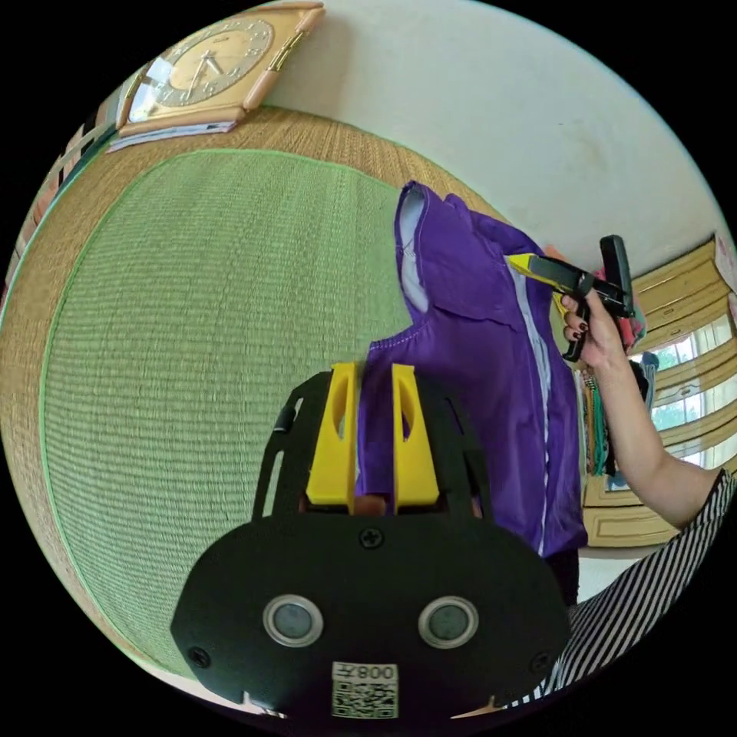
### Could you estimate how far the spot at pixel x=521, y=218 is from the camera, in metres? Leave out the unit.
0.541

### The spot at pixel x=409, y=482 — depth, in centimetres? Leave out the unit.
6.7

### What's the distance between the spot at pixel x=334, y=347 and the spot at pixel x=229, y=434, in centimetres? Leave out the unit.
10.8

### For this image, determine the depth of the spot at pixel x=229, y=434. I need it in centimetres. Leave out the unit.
13.1

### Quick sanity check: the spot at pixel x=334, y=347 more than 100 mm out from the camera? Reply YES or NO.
YES.

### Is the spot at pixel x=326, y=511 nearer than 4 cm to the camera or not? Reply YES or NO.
NO.

